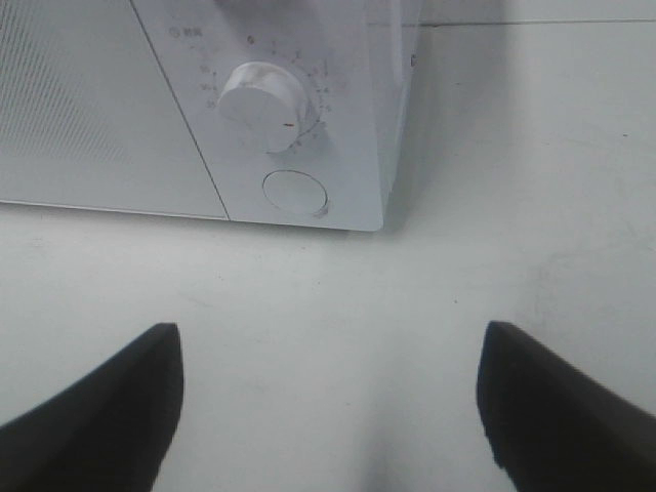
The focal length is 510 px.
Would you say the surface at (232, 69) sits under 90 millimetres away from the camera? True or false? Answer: false
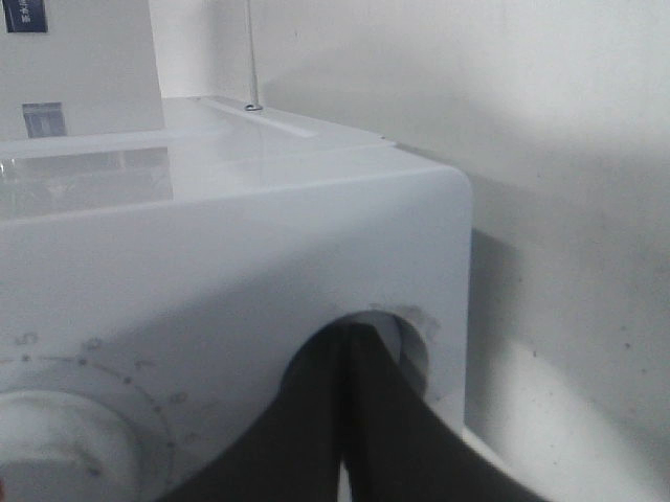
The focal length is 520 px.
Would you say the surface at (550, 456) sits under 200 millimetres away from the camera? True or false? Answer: true
